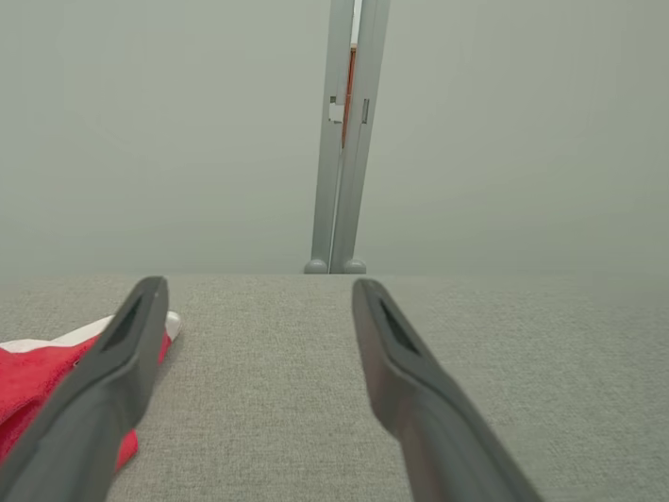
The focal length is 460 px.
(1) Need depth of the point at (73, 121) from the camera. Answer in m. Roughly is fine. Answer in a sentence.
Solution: The depth is 0.63 m.
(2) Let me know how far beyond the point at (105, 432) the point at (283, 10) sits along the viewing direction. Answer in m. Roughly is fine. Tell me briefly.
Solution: 0.57 m farther.
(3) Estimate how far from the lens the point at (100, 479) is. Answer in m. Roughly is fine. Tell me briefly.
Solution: 0.06 m, roughly.
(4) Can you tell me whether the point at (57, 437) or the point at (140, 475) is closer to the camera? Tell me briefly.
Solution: The point at (57, 437), I think.
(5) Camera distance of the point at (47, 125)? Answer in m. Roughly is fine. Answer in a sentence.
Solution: It's 0.62 m away.
